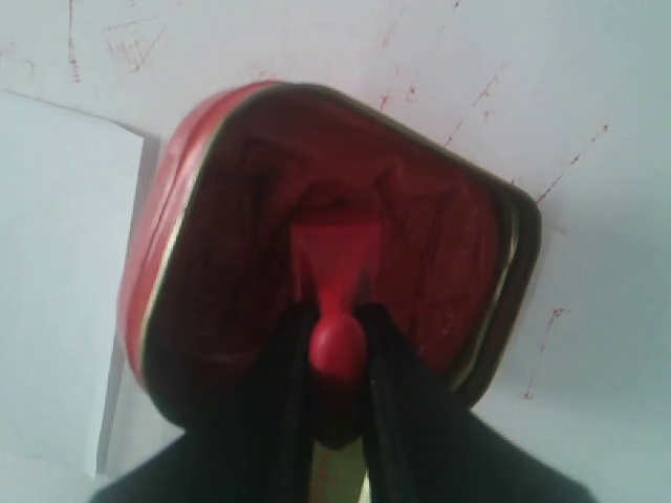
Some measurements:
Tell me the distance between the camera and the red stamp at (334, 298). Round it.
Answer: 0.11 m
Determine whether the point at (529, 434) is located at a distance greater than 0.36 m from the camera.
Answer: no
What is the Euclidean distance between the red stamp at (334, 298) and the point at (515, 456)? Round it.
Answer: 0.05 m
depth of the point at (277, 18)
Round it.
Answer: 0.18 m
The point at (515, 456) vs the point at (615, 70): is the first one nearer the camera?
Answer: yes
